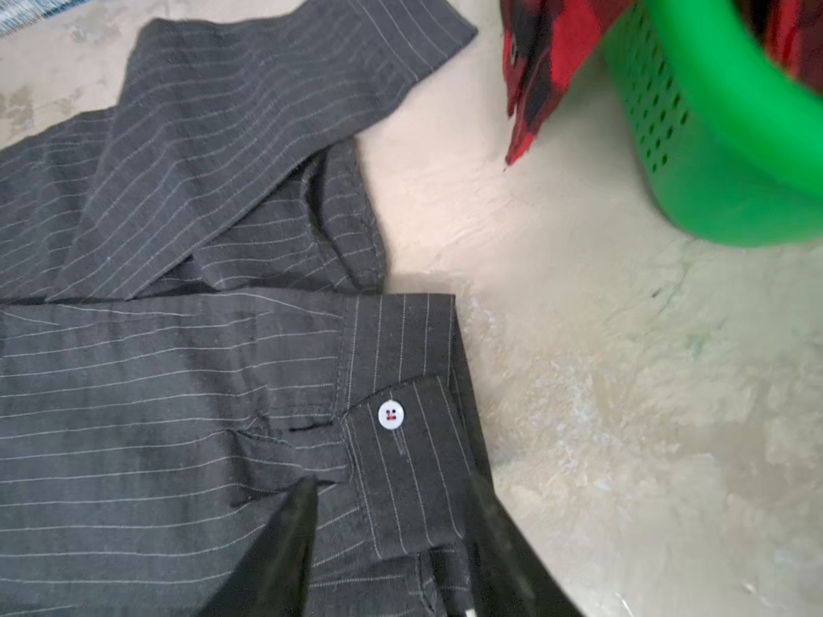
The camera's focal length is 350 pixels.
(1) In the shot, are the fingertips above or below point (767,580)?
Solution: The fingertips appear above point (767,580) in the shot.
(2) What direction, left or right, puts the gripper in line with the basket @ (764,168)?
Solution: Right, as far as I can tell.
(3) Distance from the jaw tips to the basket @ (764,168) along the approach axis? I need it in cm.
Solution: 2.4 centimeters from the fingertips.
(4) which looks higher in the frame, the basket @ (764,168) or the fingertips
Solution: The basket @ (764,168) is higher in the frame.
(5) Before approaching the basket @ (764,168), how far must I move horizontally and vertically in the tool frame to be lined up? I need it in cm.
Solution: You'd move 9.0 centimeters right and 7.8 centimeters up.
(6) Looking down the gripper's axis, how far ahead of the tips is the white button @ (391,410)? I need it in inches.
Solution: 2.0 inches along the approach axis.
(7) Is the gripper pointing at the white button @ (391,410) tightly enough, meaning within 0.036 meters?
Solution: Yes.
